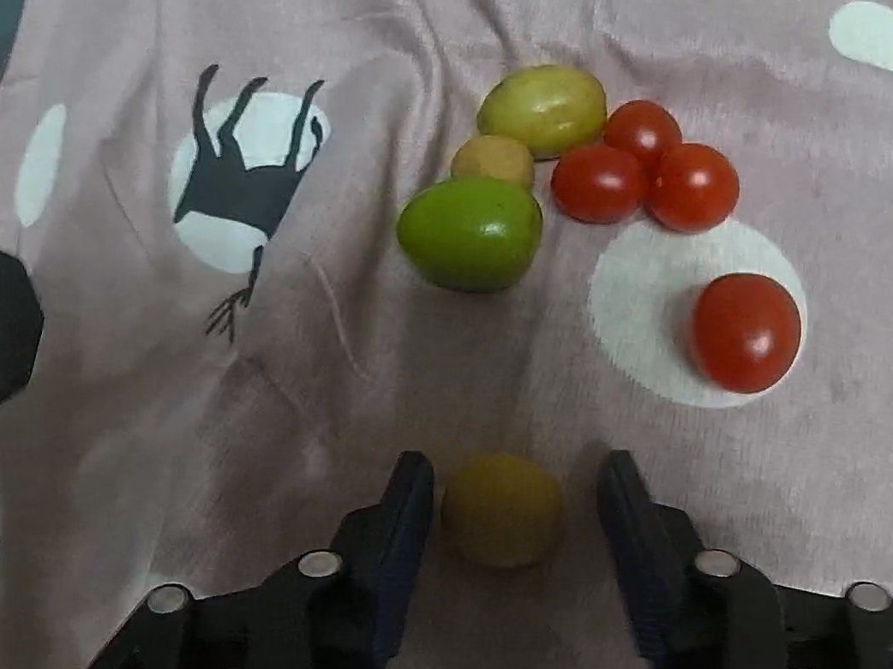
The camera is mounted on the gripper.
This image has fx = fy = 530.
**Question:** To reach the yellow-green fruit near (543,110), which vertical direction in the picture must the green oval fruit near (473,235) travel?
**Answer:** up

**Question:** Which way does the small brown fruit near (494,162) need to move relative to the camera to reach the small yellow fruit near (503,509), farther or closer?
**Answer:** closer

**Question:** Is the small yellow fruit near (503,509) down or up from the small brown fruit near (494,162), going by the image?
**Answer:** down

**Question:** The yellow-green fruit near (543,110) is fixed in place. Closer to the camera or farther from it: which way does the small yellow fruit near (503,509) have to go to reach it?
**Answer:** farther

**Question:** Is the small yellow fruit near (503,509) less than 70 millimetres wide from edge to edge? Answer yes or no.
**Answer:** yes

